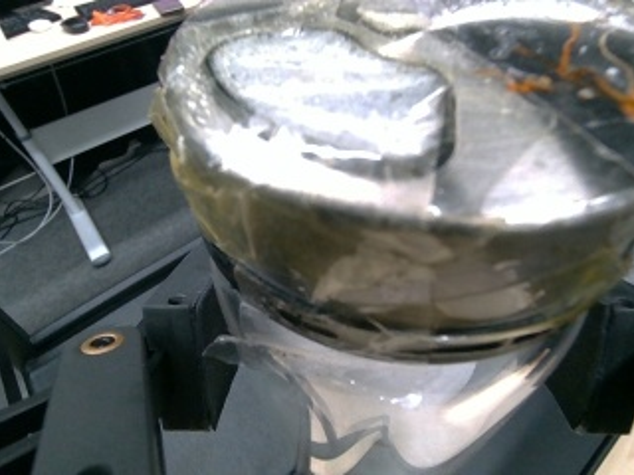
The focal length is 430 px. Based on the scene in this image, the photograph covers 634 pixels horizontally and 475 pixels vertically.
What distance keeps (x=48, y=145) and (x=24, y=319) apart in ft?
1.999

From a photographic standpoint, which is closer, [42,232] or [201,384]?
[201,384]

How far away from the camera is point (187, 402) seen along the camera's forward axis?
0.256ft

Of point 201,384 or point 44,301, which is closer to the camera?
point 201,384

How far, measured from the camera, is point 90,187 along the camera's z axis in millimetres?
1865

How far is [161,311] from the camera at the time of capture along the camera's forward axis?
7.3 centimetres

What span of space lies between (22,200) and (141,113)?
0.658 m

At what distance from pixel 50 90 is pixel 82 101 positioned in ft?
0.326

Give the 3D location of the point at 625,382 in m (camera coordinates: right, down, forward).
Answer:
(0.054, 0.026, 0.072)

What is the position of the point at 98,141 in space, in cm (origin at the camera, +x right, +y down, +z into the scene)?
(-81.1, -35.7, 164.0)

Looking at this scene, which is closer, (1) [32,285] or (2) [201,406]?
(2) [201,406]

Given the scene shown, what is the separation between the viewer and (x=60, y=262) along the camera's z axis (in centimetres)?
155.5

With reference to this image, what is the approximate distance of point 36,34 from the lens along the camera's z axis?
3.942ft

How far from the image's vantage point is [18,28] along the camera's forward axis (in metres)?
1.244

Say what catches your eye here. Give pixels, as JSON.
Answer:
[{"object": "white jar", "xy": [417, 228]}]

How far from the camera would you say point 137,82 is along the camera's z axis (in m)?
1.660

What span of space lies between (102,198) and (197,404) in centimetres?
194.5

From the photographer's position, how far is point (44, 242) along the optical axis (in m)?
1.652
